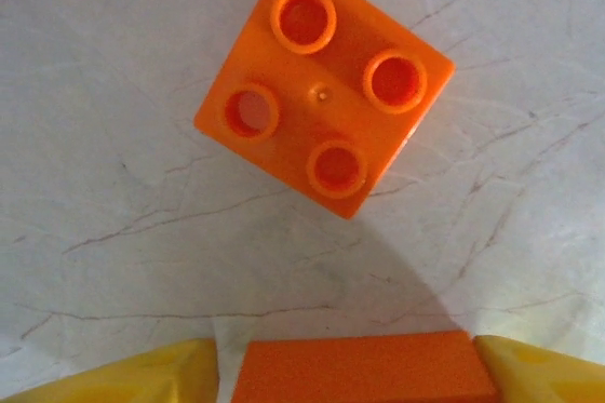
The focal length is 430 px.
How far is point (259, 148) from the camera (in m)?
0.07
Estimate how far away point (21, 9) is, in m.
0.07
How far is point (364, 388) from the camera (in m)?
0.07
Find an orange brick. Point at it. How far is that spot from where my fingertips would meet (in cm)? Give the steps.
Where the fingertips would meet: at (343, 359), depth: about 9.3 cm
Orange brick: at (362, 381), depth: about 7.6 cm
Ahead = object depth - fingertip depth = 7.6 - 9.3 = -1.7 cm
Right of the fingertips: about 0.3 cm
Down from the fingertips: about -0.2 cm
Straight-line distance = sqrt(ahead^2 + right^2 + down^2) = sqrt((-1.7)^2 + 0.3^2 + (-0.2)^2) = 1.7 cm
